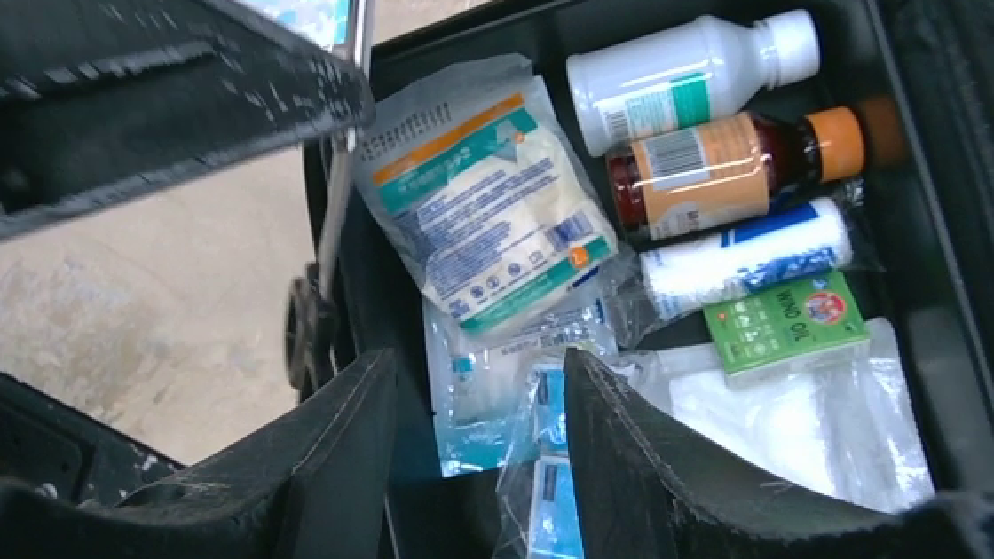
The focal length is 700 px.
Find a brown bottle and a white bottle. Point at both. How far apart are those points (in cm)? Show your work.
Brown bottle: at (710, 174), depth: about 27.8 cm
White bottle: at (691, 75), depth: about 28.3 cm
Gap in the image plane: about 4.2 cm
Depth gap = 28.3 - 27.8 = 0.5 cm
Total distance = sqrt(gap in the image plane^2 + depth gap^2) = sqrt(4.2^2 + 0.5^2) = 4.2 cm
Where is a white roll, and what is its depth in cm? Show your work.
Location: (794, 244)
Edges: (649, 289), (845, 227)
Span in pixels = sqrt((845 - 649)^2 + (289 - 227)^2) = 206 px
Actual span: about 8.0 cm
Depth = focal length * actual span / span in pixels = 700 * 8.0 / 206 = 27.2 cm
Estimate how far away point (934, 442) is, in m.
0.279
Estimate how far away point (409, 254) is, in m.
0.321
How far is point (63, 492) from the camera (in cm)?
40.8
